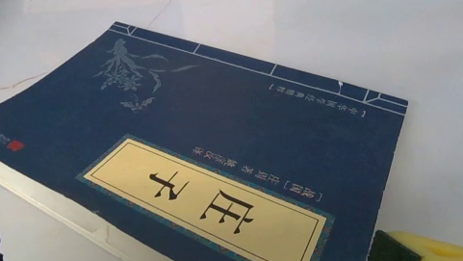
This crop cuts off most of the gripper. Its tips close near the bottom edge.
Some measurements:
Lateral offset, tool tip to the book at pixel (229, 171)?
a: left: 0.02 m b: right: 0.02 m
b

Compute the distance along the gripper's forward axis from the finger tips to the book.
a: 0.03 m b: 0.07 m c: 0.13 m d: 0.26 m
b

